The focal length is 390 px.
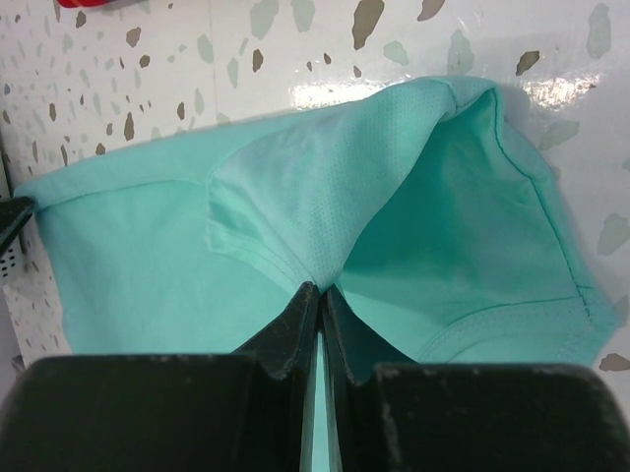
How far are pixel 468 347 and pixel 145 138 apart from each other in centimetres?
28.2

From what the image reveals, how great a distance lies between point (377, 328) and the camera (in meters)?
0.226

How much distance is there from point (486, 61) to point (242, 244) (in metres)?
0.179

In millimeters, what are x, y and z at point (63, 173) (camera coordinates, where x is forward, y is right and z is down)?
(396, -268, -71)

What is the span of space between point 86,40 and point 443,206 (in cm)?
33.1

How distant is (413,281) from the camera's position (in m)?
0.205

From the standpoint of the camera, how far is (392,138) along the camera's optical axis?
155 millimetres

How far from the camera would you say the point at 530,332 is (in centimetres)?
17.7

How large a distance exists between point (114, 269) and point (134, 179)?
120 millimetres

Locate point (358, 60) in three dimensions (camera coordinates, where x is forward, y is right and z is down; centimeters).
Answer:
(19.2, 1.8, -9.0)

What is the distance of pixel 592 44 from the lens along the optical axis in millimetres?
139

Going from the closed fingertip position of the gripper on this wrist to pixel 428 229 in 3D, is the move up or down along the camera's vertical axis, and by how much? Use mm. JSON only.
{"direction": "up", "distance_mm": 24}

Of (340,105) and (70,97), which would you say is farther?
(70,97)

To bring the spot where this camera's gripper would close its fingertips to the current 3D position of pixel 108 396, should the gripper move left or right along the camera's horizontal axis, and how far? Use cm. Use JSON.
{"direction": "left", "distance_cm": 1.6}

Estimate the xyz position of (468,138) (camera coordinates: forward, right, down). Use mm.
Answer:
(169, 64, -45)

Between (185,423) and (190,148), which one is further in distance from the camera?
(190,148)

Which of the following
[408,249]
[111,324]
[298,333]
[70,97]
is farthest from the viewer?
[111,324]

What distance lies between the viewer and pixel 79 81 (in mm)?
347

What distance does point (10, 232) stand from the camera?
0.420m

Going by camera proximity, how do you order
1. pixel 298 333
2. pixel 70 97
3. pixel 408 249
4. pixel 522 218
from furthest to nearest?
pixel 70 97 > pixel 408 249 > pixel 522 218 > pixel 298 333

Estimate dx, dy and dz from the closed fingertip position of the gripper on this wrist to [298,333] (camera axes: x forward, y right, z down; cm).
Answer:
(-5.8, -0.4, 0.4)

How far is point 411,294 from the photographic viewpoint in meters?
0.207

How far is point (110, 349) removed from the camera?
17.74 inches

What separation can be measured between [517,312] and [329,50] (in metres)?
0.159

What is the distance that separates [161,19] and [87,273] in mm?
303

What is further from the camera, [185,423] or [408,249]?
[408,249]

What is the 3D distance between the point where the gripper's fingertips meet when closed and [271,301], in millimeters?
133
